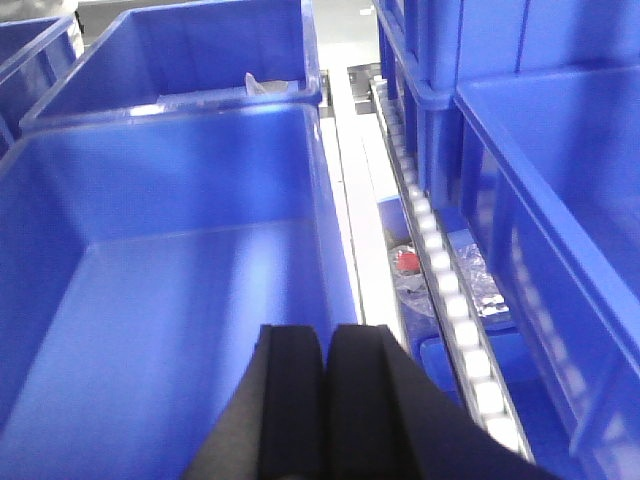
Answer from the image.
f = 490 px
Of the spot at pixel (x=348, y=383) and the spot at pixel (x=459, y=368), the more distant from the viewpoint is the spot at pixel (x=459, y=368).
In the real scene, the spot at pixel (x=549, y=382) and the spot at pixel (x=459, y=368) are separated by 84 millimetres, point to point.
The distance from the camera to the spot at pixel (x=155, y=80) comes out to 928 millimetres.
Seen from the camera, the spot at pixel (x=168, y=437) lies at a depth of 402 millimetres.
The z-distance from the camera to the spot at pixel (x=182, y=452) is 390 millimetres.
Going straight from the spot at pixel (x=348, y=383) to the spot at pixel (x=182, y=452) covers 348 millimetres.
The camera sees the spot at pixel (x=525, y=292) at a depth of 425 millimetres.
